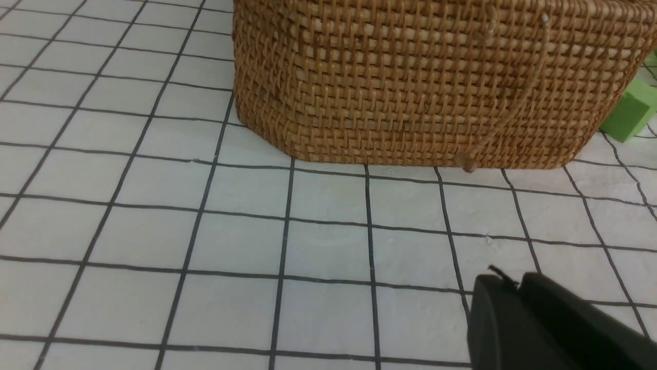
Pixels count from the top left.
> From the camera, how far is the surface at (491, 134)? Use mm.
About 296 mm.
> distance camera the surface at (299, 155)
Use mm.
Its depth is about 303 mm.
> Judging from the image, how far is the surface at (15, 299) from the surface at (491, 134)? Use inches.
10.8 in
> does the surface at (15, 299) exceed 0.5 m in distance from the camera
no
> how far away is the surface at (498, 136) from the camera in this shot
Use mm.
I'd say 304 mm.
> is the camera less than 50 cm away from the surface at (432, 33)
yes
